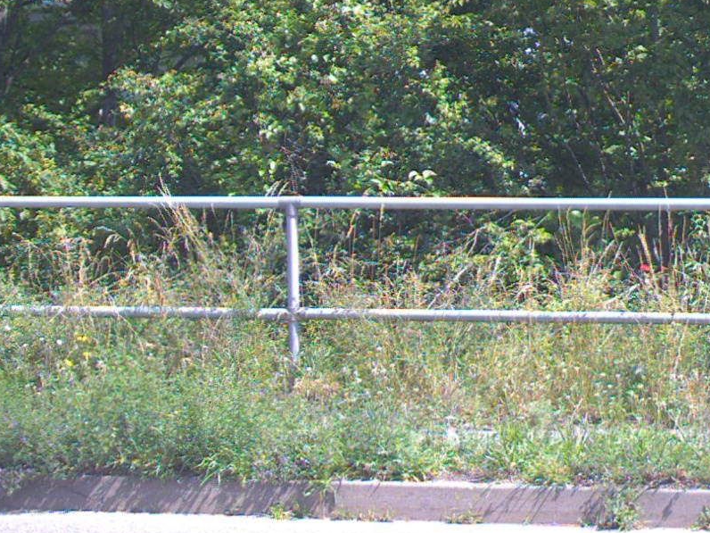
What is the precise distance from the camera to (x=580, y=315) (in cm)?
1604

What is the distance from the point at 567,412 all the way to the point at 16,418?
135 inches

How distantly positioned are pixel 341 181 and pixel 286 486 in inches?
193

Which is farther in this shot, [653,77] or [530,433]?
[653,77]

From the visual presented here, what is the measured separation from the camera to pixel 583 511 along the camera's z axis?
42.0 ft

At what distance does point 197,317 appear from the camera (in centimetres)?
1645

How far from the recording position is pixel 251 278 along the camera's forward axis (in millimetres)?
16584

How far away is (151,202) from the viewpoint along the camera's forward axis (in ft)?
65.5

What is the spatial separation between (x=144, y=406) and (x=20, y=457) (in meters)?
0.58

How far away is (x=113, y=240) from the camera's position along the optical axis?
18.8m

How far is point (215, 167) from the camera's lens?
18.1 meters

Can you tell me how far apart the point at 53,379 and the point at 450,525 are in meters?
4.14

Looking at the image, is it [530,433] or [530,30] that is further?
[530,30]

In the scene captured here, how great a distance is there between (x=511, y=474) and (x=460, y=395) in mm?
2864

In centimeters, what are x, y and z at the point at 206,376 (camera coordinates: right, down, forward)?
(-65, 48, 1348)

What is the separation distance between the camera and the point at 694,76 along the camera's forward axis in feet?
57.6

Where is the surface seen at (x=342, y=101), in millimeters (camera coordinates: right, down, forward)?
(-78, -951, 17721)

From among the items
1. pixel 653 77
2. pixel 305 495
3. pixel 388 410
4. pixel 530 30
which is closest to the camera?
pixel 305 495

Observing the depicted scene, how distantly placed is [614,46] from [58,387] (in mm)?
5305

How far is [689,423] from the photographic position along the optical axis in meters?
15.6

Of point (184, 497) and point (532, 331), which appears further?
point (532, 331)

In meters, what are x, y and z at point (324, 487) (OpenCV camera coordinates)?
(-0.13, 0.94, 13.17)

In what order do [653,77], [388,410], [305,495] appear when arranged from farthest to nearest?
[653,77]
[388,410]
[305,495]
